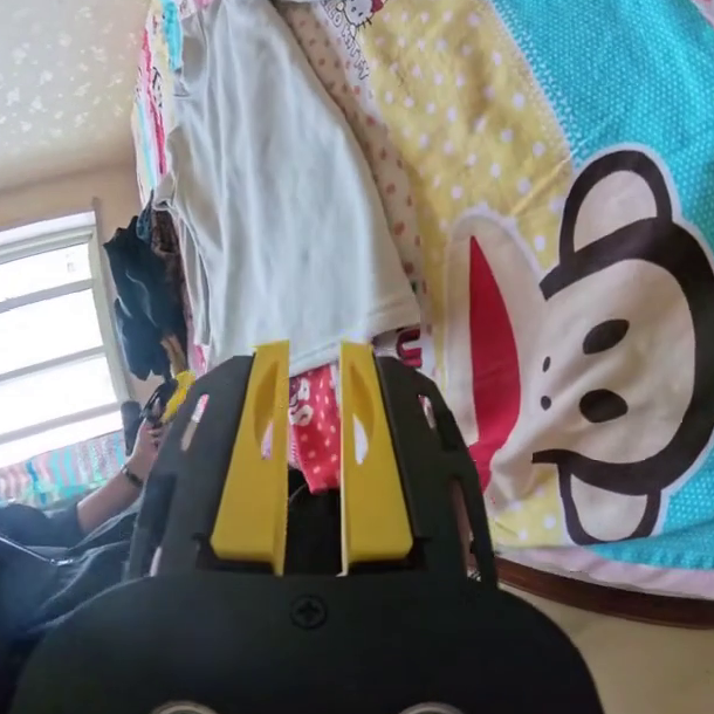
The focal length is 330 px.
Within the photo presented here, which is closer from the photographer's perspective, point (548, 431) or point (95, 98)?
point (548, 431)

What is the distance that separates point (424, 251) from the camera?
17.2 cm

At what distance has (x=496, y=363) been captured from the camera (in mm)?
153

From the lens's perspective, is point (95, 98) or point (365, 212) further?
point (95, 98)

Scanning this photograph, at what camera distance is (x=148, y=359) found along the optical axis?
2.511ft

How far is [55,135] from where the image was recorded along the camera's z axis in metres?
0.87

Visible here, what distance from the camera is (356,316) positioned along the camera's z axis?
0.677 feet

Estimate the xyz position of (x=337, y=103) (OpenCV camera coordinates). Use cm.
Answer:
(-0.7, -17.4, 18.5)

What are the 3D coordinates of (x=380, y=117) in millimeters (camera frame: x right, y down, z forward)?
(19, -141, 165)

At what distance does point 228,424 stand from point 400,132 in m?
0.17

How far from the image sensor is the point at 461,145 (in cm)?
13.5

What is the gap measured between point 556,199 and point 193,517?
6.31 inches

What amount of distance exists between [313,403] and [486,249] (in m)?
0.19

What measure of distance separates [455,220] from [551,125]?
6.5 cm

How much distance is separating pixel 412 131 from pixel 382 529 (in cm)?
18.3

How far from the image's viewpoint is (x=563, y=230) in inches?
4.44

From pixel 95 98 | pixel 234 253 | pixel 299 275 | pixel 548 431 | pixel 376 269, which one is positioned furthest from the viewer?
pixel 95 98

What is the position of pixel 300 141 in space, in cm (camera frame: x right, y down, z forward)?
(-3.8, -16.2, 21.1)

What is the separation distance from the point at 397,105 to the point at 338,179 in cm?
5.9

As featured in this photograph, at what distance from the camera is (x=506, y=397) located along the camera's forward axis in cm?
15.2

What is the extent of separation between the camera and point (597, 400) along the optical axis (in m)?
0.11

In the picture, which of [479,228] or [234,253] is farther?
[234,253]

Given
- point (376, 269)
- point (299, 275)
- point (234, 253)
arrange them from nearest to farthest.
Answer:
point (376, 269), point (299, 275), point (234, 253)
